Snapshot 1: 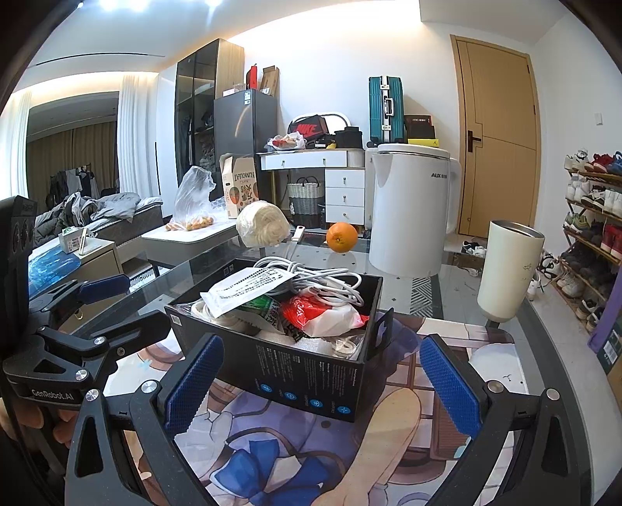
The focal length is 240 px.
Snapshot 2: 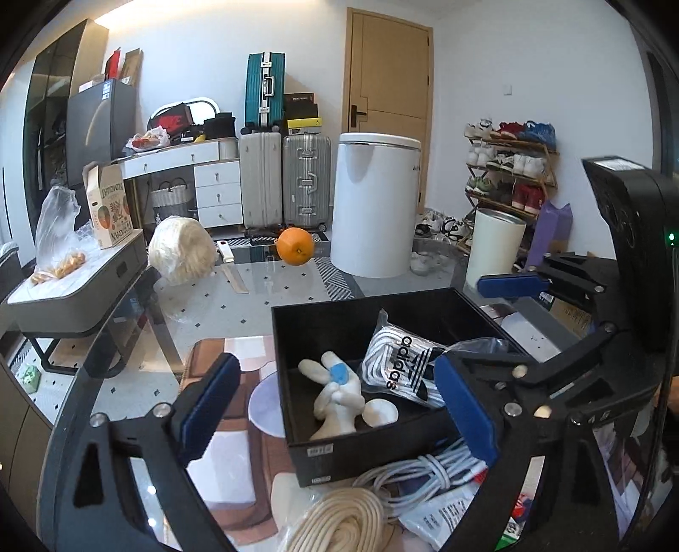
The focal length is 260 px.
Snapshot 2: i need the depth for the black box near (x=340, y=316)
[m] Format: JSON {"answer_m": 0.216}
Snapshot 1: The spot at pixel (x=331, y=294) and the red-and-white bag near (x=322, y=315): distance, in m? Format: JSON {"answer_m": 0.028}
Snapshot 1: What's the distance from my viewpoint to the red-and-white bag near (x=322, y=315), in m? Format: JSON {"answer_m": 0.174}
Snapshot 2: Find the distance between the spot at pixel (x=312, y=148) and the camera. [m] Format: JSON {"answer_m": 1.670}
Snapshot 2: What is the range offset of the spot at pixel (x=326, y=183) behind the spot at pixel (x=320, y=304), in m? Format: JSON {"answer_m": 1.638}
